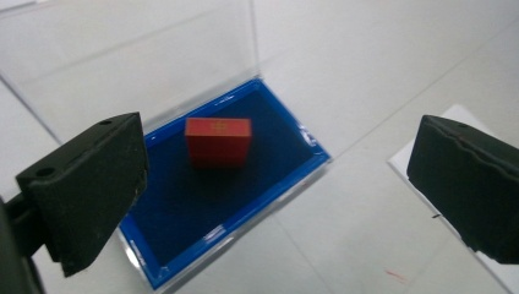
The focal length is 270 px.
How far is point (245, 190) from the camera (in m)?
0.167
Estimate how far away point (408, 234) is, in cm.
18.3
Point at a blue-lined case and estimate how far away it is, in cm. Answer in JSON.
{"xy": [227, 202], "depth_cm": 16.2}
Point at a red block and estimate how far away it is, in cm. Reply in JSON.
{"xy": [218, 142], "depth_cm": 14.2}
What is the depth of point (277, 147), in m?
0.184
